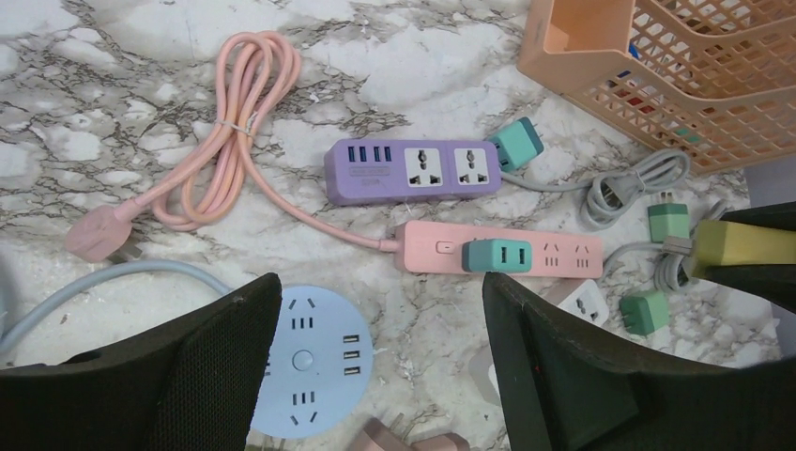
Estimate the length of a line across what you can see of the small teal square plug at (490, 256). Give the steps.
Physical span ≈ 5.5 cm
Edges: (463, 256), (530, 256)
Span in pixels = 530 − 463 = 67 px
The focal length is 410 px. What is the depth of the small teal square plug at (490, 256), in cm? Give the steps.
Distance from the camera = focal length × physical span ÷ span in pixels = 410 × 5.5 ÷ 67 = 33.7 cm
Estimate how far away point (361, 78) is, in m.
0.37
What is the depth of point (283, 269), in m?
0.32
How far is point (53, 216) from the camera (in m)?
0.27
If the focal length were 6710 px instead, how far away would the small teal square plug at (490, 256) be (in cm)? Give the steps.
Distance from the camera = focal length × physical span ÷ span in pixels = 6710 × 5.5 ÷ 67 = 550.8 cm
